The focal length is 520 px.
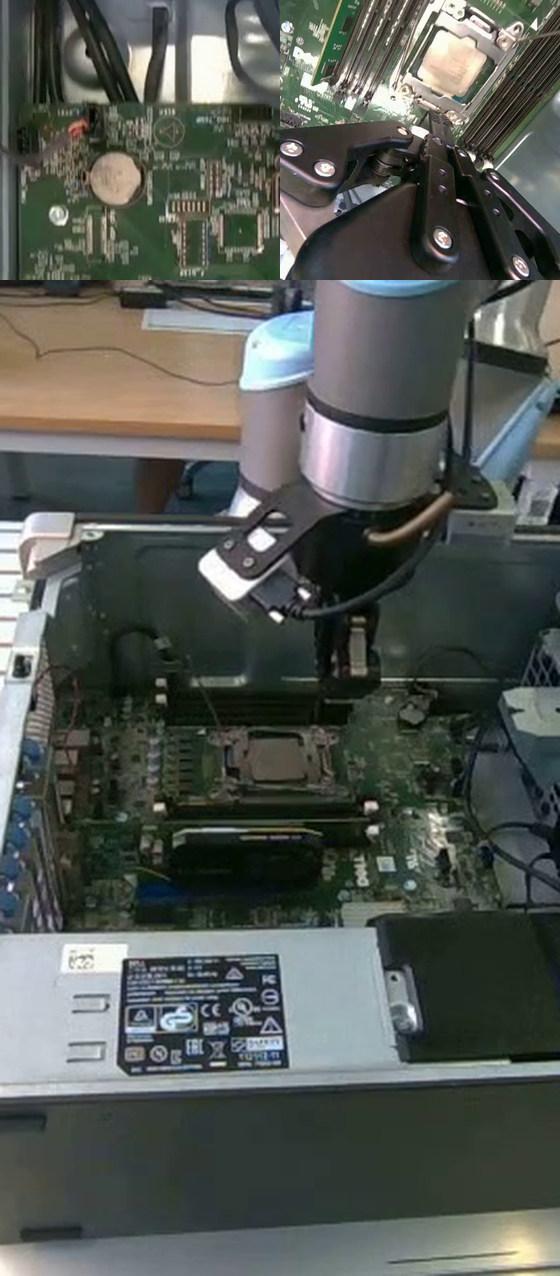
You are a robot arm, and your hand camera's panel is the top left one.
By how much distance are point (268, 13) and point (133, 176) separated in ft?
0.283

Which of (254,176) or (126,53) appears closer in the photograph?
(254,176)

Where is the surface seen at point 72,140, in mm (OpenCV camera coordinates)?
(-26, 1, 217)

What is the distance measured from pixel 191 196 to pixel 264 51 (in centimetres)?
7.0

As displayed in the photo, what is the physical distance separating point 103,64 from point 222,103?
52 mm

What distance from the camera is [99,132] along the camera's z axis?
0.707ft

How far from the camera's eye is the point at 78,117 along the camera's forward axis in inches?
7.80

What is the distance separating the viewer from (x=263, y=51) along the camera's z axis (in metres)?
0.223

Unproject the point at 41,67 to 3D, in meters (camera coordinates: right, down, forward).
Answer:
(-0.041, -0.030, 0.237)

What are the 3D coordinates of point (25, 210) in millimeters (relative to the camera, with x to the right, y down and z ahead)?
(-45, 29, 216)

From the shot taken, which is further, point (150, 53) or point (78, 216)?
point (150, 53)

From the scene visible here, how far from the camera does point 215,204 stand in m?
0.205

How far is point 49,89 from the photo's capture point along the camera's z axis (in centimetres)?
23.6

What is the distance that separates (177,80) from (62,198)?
69 mm

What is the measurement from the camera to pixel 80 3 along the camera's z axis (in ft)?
0.753

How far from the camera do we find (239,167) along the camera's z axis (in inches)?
8.06

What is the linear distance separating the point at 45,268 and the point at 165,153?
6.6 centimetres

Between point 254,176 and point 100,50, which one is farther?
point 100,50

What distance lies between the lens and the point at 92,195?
209mm

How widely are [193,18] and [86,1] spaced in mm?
45

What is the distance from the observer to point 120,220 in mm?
210
